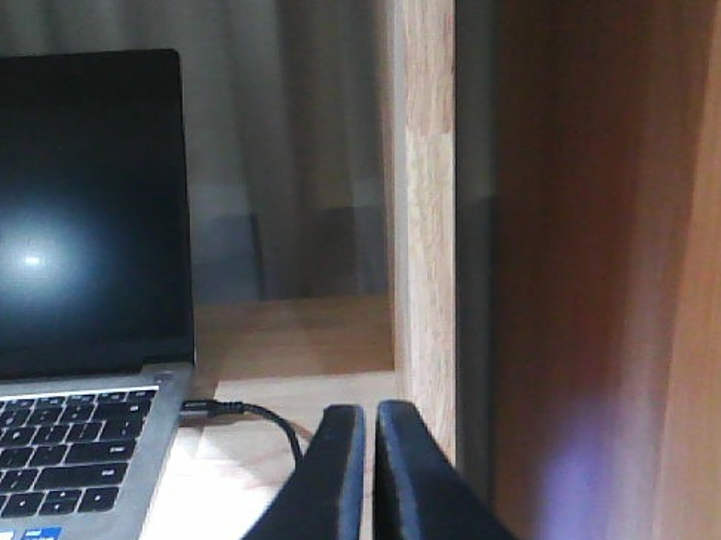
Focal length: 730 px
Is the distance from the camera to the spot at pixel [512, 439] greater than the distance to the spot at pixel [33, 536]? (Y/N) Y
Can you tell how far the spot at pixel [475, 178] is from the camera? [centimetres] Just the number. 68.4
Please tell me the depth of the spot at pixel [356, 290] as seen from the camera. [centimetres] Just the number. 72.5
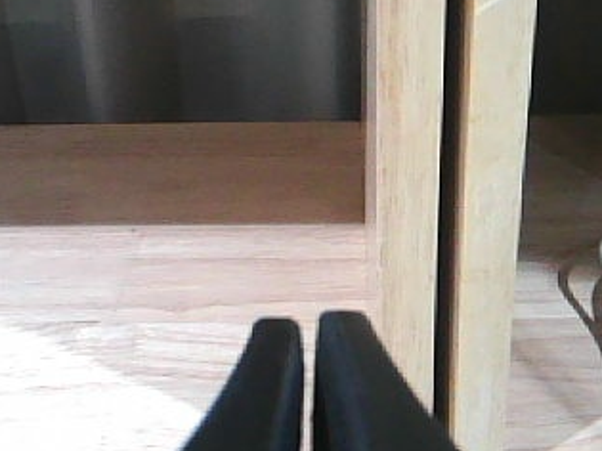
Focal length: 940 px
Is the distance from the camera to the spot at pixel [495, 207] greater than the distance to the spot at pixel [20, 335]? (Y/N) N
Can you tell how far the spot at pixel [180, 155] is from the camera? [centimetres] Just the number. 54.7
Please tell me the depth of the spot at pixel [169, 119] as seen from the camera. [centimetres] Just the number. 66.5
